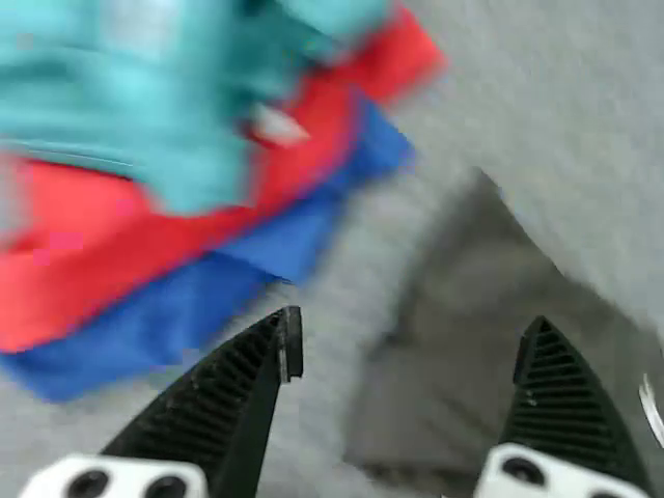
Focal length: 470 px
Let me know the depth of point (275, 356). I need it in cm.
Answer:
Around 11.9 cm.
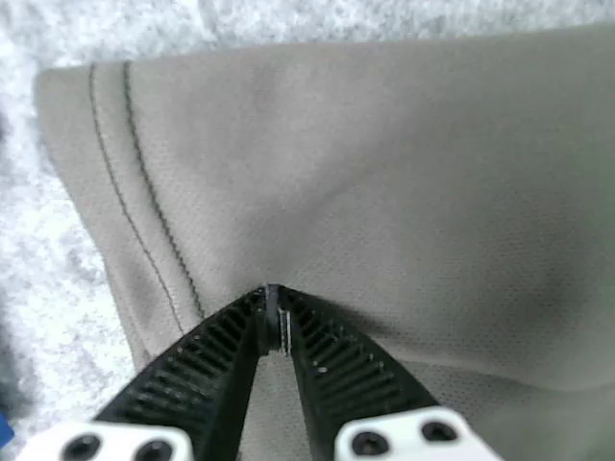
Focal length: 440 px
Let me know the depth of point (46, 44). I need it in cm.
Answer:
Around 9.8 cm.
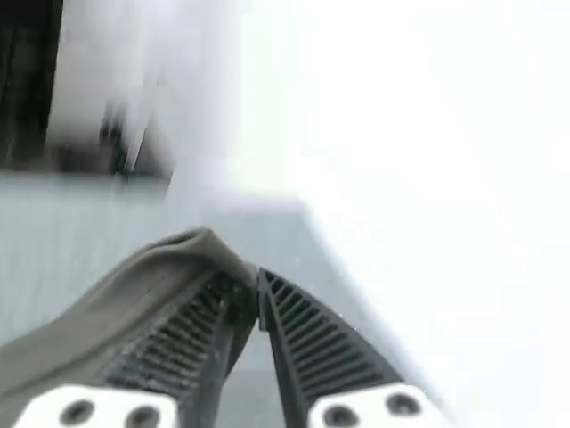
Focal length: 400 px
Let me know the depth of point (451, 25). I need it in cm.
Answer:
Around 49.1 cm.
